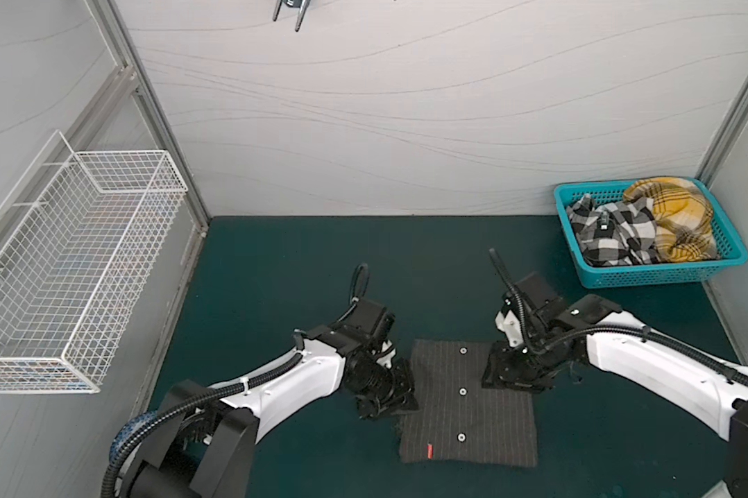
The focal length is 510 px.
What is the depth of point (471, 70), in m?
0.98
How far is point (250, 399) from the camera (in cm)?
49.8
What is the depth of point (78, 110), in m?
0.84
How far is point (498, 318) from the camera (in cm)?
86.3
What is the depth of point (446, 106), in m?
1.03
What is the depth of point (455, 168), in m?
1.17
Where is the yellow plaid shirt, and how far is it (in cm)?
(683, 212), 108.1 cm
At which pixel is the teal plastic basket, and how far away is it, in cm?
(731, 252), 106.8 cm
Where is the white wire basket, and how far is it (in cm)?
(46, 297), 69.7 cm
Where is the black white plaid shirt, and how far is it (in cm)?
(619, 233), 108.6 cm
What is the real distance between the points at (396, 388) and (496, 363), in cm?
16.0
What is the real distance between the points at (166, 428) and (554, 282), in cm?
86.2
